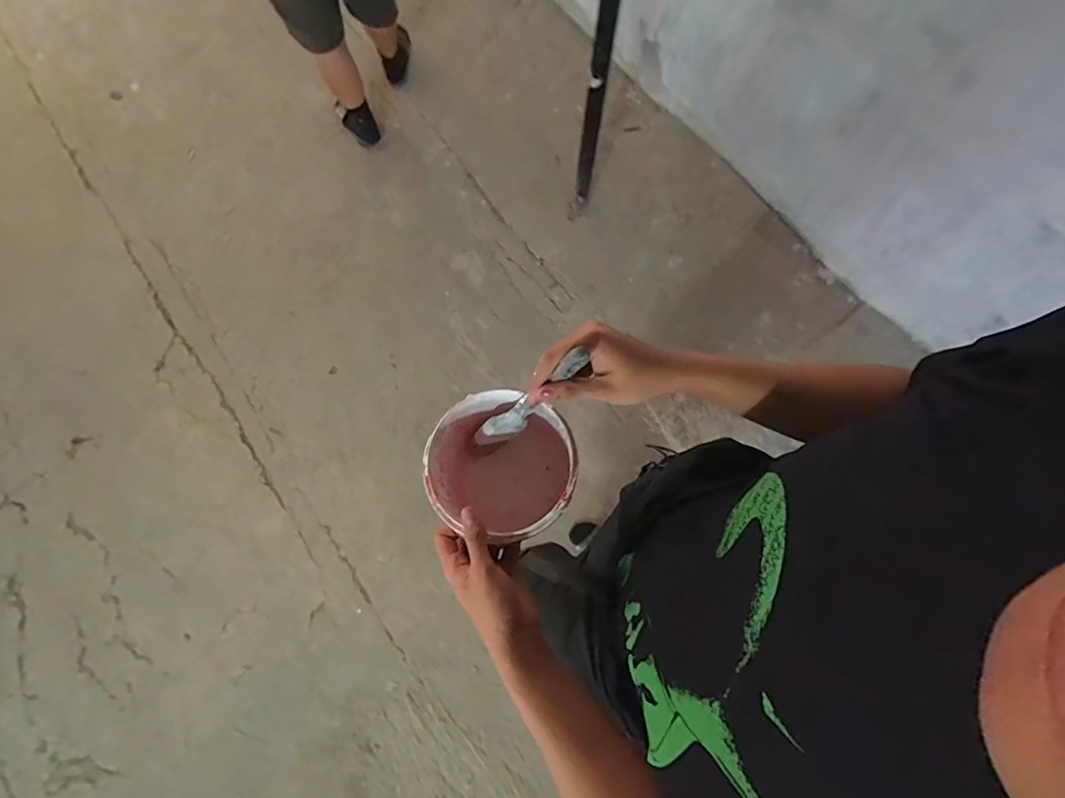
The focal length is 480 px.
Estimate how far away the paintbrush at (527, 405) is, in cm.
52.3
